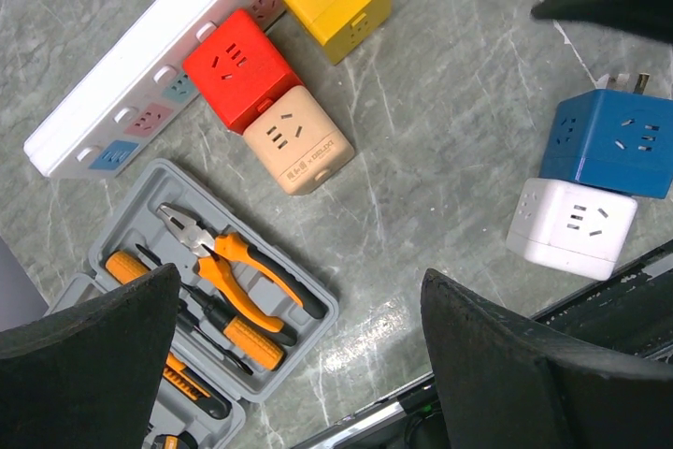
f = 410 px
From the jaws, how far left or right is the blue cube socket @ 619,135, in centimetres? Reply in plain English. The TCP must translate sideways to align with the blue cube socket @ 619,135, by 19.2 centimetres right.
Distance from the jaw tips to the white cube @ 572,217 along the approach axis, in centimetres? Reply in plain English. The approach depth from the fingertips to the white cube @ 572,217 is about 8.9 centimetres.
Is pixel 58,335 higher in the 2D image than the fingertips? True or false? False.
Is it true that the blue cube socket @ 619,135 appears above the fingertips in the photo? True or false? True.
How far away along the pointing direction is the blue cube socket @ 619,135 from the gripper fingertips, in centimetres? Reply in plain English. The remaining forward travel before the fingers are even with the blue cube socket @ 619,135 is 12.2 centimetres.
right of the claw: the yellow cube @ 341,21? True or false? True
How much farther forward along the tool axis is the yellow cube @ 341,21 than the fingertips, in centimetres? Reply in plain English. Only counting the approach direction, the yellow cube @ 341,21 is forward of the fingertip plane by 18.9 centimetres.
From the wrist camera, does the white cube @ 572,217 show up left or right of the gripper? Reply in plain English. The side of the gripper that the white cube @ 572,217 is on is the right.
